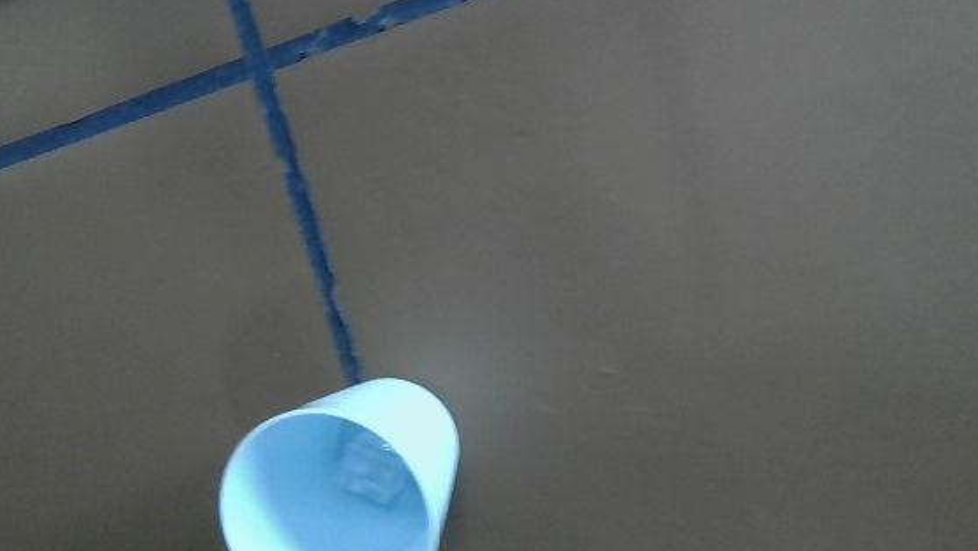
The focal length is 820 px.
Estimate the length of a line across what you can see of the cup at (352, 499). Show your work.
Real size ≈ 7.8 cm
Opposite edges: (226, 469), (444, 522)
Apparent size = √((444 − 226)² + (522 − 469)²) = 224 px
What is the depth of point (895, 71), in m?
0.29
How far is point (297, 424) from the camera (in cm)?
30.1
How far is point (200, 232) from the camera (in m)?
0.36
